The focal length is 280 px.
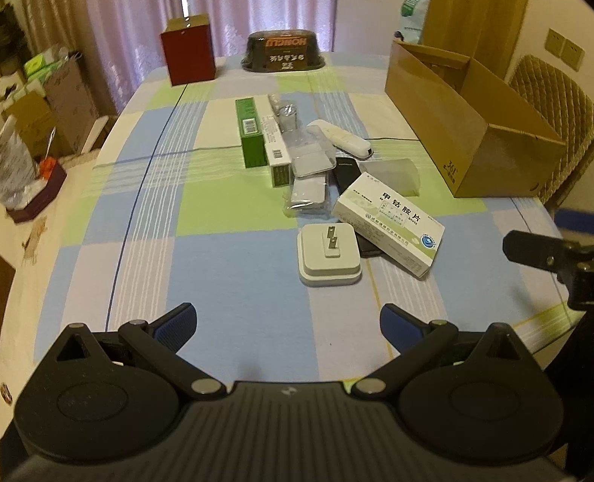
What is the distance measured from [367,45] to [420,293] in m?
1.408

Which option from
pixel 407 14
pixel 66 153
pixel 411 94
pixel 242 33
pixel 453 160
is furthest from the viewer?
pixel 242 33

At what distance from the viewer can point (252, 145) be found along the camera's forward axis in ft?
1.164

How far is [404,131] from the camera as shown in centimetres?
45.4

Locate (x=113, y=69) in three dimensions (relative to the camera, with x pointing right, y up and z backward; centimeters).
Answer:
(-107.2, 101.0, -115.4)

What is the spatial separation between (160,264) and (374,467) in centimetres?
30.5

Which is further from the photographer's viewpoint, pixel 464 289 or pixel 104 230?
pixel 104 230

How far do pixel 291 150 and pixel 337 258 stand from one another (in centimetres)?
16.8

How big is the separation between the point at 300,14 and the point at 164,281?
155.6 cm

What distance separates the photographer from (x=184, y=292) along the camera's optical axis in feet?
0.895

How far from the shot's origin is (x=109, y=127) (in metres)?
1.166

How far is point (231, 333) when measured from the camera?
25.1 centimetres

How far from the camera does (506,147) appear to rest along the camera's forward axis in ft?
0.924

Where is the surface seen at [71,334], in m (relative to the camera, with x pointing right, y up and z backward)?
(-0.076, -0.032, -0.068)

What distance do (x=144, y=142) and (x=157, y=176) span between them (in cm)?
11.2

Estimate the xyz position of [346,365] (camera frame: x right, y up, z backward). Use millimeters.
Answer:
(45, -113, -236)

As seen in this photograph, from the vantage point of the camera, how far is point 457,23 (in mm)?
586

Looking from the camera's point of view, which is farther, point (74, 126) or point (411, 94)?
point (74, 126)

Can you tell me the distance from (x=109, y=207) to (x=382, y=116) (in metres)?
0.489

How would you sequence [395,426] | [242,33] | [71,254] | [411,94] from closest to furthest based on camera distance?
[395,426] → [71,254] → [411,94] → [242,33]

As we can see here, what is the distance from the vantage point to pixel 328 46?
1.327 metres

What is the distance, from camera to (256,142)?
0.352 metres

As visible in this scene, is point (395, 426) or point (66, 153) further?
point (66, 153)
